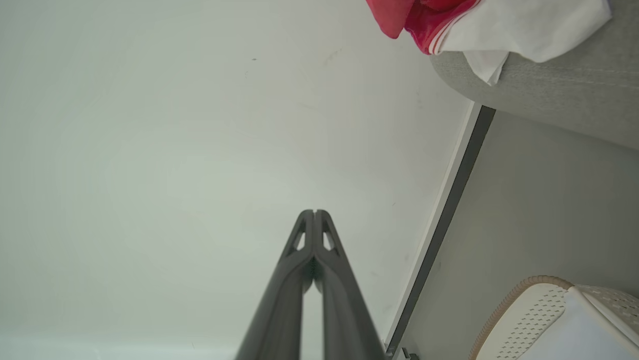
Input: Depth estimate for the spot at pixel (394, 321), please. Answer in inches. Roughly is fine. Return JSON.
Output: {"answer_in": 37}
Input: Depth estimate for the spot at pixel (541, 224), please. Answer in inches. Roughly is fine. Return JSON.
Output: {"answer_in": 20}
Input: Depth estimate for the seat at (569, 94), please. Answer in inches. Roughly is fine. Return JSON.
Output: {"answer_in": 7}
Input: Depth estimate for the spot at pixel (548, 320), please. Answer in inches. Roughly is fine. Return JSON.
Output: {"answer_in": 16}
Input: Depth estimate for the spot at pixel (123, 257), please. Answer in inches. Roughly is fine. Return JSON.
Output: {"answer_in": 29}
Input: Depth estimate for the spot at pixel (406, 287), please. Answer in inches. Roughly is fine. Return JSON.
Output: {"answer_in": 35}
